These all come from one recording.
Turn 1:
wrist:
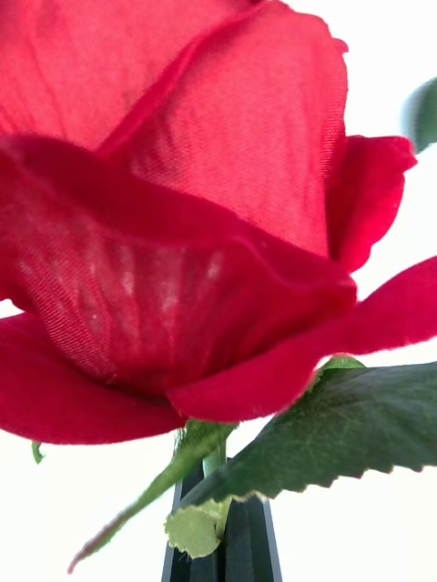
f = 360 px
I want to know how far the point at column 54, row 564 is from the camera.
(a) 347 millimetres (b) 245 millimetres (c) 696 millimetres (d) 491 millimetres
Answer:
b
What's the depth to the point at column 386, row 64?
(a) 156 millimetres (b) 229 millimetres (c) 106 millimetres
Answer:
b
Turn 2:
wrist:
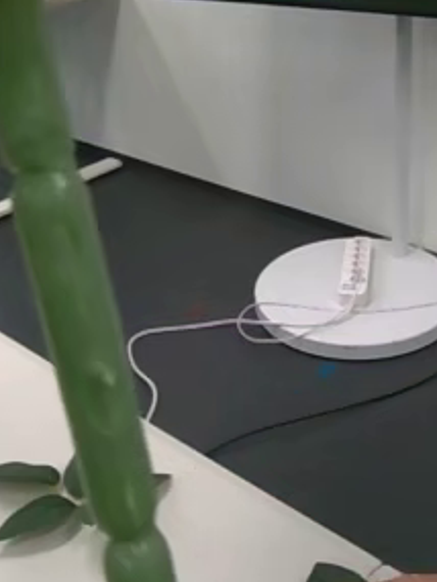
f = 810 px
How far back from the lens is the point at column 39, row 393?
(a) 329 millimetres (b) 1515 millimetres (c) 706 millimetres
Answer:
c
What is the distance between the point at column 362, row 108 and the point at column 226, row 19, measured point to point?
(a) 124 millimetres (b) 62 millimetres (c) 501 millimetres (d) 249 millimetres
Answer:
c
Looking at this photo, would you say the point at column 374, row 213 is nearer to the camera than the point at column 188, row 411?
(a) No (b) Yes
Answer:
a
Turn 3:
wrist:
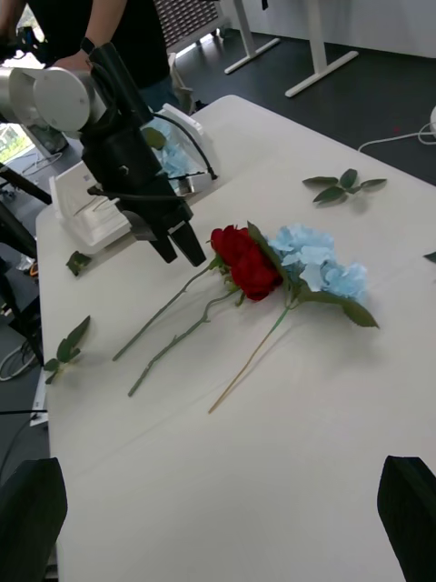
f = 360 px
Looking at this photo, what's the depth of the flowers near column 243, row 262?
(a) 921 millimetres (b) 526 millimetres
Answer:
b
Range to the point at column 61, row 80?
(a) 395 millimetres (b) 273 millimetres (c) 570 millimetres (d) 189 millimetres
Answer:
a
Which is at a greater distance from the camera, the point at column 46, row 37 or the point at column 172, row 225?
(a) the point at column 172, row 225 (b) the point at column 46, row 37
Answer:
b
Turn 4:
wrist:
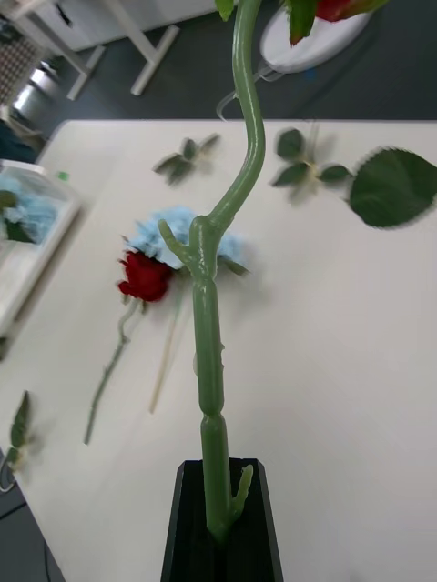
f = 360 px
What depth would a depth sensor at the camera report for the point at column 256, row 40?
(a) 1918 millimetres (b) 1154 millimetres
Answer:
a
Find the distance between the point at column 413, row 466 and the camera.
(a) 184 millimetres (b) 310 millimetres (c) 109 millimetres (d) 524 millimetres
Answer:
b
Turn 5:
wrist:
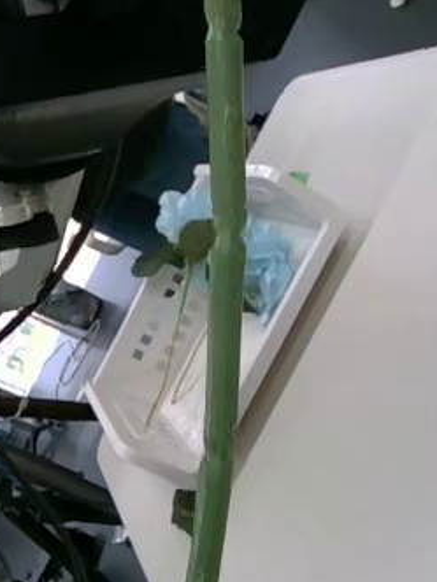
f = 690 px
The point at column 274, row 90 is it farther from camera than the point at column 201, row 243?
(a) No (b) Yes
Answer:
b
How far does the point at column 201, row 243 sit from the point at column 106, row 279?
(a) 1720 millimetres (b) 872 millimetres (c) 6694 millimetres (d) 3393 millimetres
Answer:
d
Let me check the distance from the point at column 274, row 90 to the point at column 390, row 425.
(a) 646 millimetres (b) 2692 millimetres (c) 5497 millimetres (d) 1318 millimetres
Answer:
b
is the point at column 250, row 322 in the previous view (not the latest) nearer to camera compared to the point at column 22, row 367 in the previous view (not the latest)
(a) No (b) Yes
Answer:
b
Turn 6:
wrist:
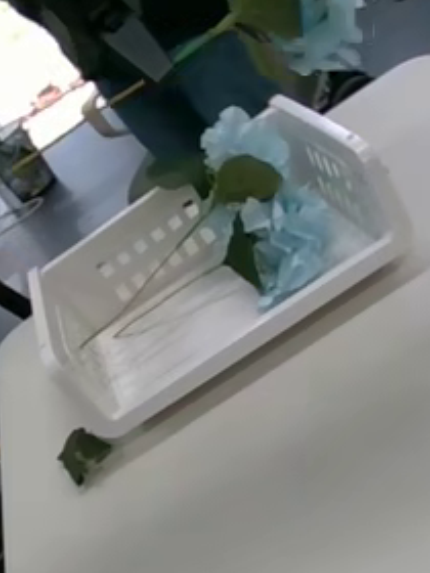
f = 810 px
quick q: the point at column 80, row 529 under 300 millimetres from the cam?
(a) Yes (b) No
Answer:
b
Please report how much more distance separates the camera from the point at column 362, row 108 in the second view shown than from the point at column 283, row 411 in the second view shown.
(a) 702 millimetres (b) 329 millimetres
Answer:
b
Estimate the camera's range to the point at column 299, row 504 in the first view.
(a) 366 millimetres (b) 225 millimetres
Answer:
b
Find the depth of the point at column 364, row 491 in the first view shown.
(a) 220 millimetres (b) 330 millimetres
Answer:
a
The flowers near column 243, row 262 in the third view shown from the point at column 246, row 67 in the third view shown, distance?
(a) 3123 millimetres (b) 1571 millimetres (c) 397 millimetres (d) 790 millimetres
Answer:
a
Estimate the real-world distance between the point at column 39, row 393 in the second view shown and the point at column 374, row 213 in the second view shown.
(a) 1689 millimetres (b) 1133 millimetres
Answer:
a
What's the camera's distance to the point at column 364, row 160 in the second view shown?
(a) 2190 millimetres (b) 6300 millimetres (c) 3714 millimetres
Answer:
a
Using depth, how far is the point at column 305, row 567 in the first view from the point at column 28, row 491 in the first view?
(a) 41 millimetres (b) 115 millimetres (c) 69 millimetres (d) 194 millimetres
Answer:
d
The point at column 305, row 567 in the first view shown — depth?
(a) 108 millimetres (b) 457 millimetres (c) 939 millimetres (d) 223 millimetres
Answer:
d
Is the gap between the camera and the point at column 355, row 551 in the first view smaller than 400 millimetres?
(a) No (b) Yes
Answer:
b
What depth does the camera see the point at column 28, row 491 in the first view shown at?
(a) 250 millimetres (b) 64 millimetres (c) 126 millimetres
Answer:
a
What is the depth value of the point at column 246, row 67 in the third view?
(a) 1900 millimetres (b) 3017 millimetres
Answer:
b
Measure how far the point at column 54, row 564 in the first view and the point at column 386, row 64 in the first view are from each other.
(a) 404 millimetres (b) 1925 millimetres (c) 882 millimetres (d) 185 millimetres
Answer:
a
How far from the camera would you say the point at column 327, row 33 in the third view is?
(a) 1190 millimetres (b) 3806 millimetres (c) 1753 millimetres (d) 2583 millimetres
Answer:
d
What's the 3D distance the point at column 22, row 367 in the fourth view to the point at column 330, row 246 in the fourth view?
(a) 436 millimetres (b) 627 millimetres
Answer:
b
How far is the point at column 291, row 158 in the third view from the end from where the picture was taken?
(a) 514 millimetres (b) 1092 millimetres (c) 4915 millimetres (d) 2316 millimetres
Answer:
a
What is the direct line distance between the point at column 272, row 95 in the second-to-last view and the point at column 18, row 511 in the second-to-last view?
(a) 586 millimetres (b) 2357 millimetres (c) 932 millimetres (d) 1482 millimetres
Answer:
b
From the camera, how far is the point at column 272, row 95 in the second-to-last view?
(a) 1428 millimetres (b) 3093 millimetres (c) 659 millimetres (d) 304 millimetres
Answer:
b
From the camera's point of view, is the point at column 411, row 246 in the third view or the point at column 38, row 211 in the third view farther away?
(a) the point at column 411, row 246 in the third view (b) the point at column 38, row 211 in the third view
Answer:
b
